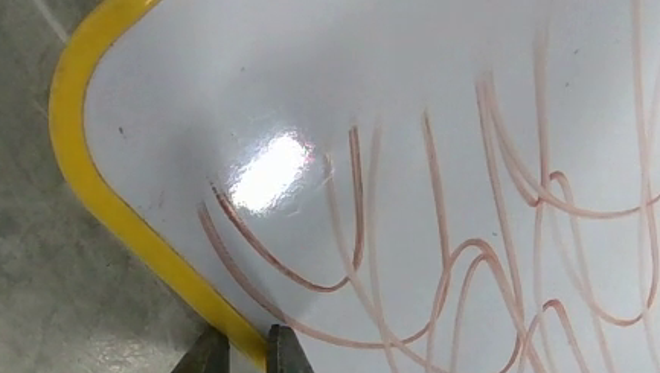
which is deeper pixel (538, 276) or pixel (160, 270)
Pixel (538, 276).
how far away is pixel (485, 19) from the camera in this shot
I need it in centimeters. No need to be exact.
~14 cm.
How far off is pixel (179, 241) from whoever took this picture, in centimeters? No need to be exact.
~13 cm.
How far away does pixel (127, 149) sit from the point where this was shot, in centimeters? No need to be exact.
~12 cm.
